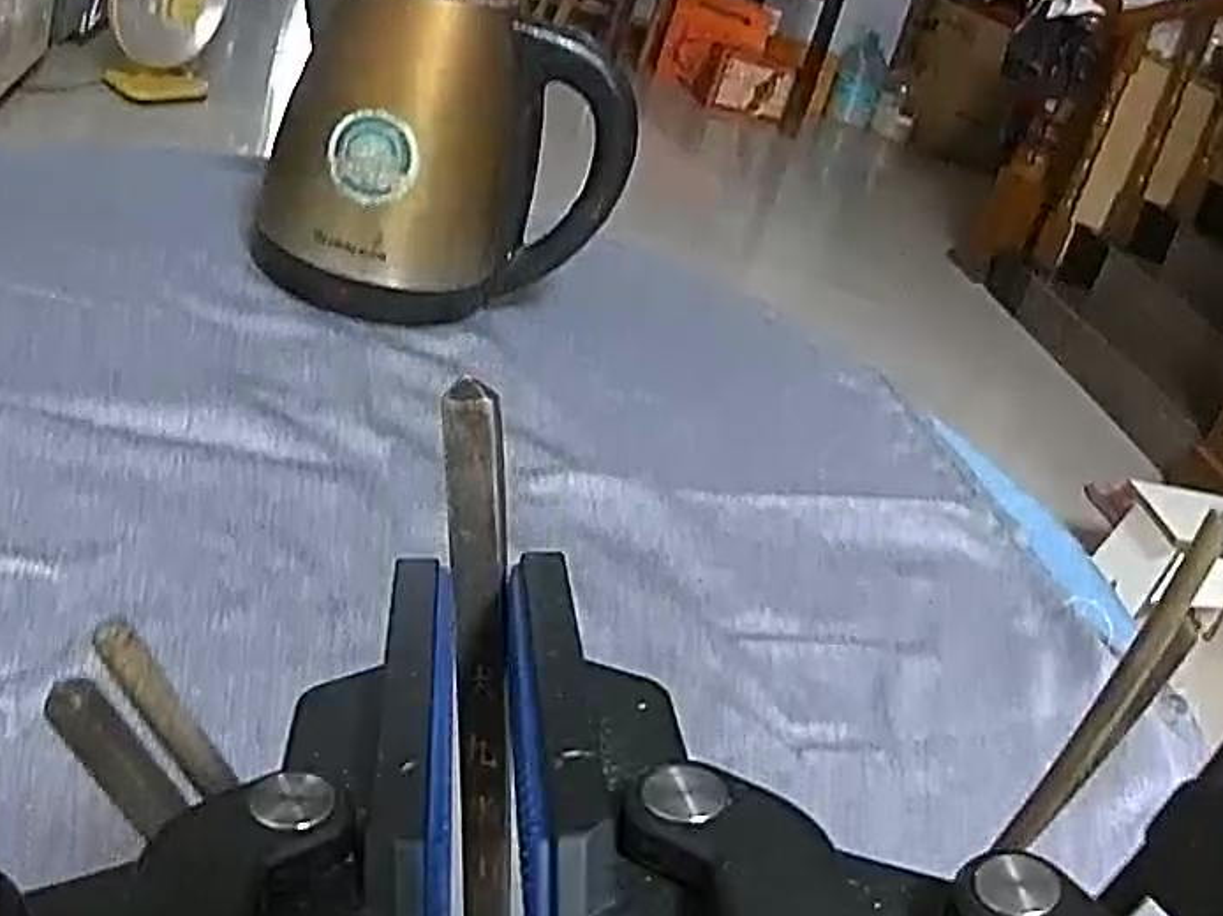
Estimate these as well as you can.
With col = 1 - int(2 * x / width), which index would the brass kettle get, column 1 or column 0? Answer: column 1
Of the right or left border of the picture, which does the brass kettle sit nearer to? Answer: left
